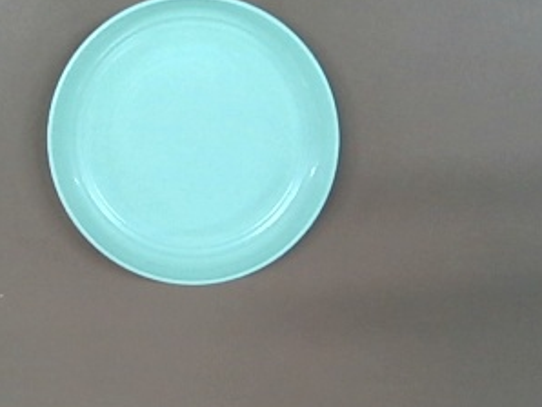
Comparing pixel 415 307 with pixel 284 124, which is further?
pixel 415 307

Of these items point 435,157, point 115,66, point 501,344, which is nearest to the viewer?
point 115,66

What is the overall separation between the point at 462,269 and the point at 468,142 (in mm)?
96

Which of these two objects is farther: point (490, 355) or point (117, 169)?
point (490, 355)

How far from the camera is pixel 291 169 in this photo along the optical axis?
1.668 feet

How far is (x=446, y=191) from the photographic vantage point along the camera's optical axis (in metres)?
0.533

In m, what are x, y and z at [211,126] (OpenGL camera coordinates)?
(-0.042, 0.054, -0.498)

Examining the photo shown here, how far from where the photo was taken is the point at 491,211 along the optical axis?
54.0 cm

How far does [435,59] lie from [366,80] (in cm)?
5.0

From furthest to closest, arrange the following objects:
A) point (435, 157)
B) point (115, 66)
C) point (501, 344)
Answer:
1. point (501, 344)
2. point (435, 157)
3. point (115, 66)

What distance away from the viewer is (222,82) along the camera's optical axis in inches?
19.38

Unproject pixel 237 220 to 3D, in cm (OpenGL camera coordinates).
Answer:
(-2.5, -1.3, -51.5)

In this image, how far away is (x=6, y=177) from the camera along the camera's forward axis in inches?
19.39

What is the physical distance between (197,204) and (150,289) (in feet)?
0.249

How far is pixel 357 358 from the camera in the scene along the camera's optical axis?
21.81 inches

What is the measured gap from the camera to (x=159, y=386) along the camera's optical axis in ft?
1.774

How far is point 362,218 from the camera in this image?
53.0 cm

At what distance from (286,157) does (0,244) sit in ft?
0.717

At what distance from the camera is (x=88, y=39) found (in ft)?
1.489

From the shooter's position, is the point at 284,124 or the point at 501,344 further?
the point at 501,344

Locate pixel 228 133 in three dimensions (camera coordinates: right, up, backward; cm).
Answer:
(-3.1, 4.9, -50.1)

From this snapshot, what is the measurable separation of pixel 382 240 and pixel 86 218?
219mm

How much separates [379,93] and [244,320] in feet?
0.637
